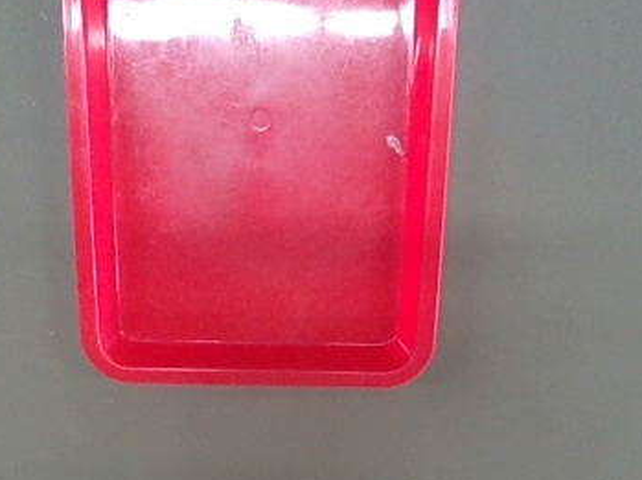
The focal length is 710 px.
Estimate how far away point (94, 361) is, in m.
0.540
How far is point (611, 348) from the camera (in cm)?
55.7
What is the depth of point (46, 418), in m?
0.584
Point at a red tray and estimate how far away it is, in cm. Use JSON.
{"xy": [260, 50], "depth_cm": 50.8}
